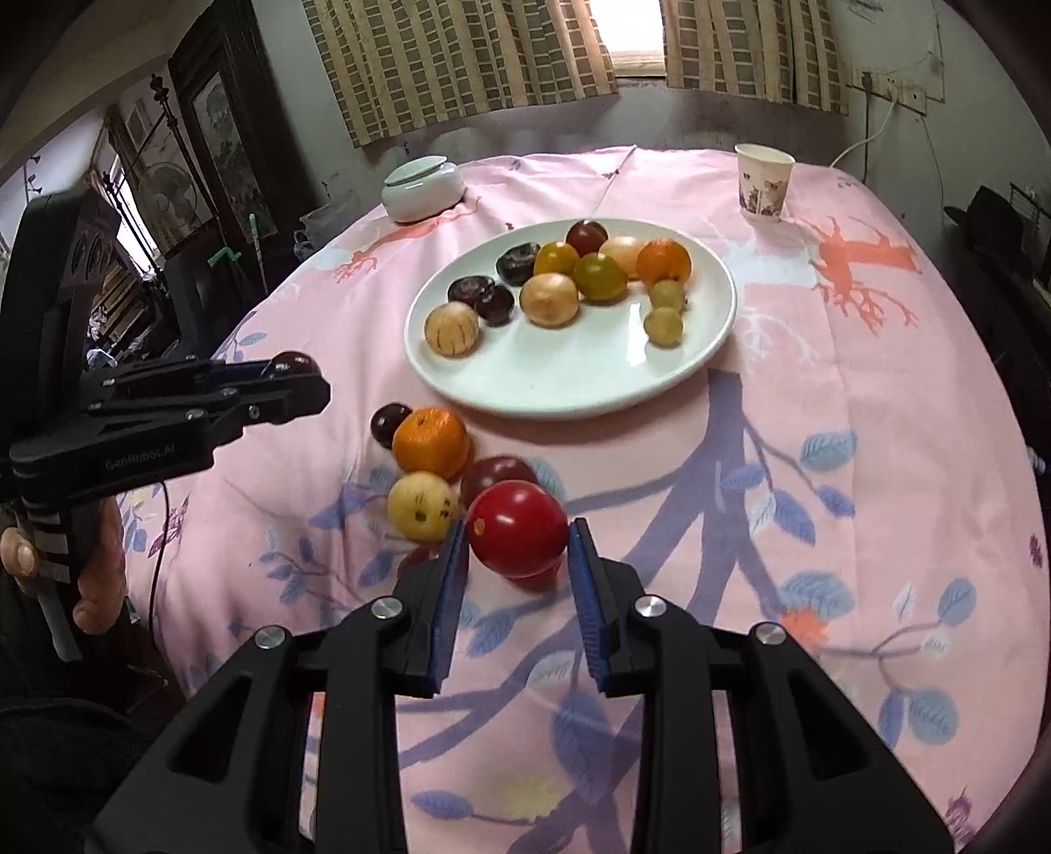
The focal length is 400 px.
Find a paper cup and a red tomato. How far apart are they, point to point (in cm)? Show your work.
Paper cup: at (764, 181), depth ≈ 32.1 cm
Red tomato: at (517, 527), depth ≈ 11.2 cm
Offset across the image ≈ 40.2 cm
Depth offset = 32.1 - 11.2 = 20.9 cm
Total distance = sqrt(offset across the image^2 + depth offset^2) = sqrt(40.2^2 + 20.9^2) = 45.3 cm
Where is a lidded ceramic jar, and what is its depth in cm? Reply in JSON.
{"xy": [422, 188], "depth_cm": 53.3}
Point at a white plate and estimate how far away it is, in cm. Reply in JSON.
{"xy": [559, 388], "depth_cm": 26.4}
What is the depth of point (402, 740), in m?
0.146
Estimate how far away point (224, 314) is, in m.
1.638
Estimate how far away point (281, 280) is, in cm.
150.8
